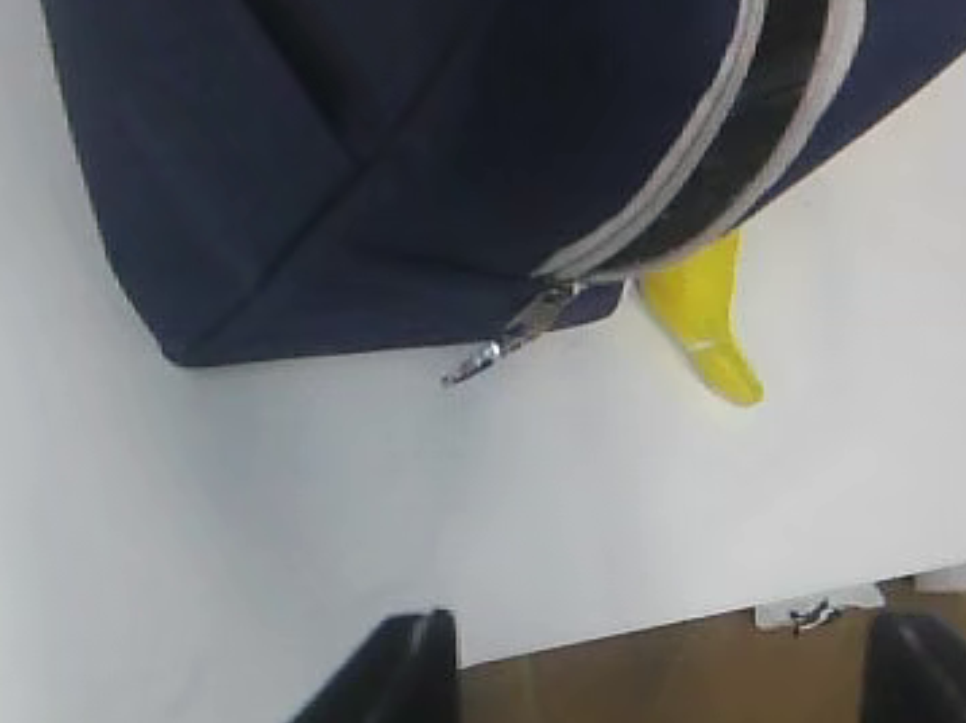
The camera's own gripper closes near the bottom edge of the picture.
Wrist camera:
left or right for the navy lunch bag at pixel (438, 44) left
What is the projected distance from the fingertips to the navy lunch bag at pixel (438, 44) along the approach direction? I need it in cm. approximately 12.7 cm
Up or down in my own frame, to aim at the navy lunch bag at pixel (438, 44)? up
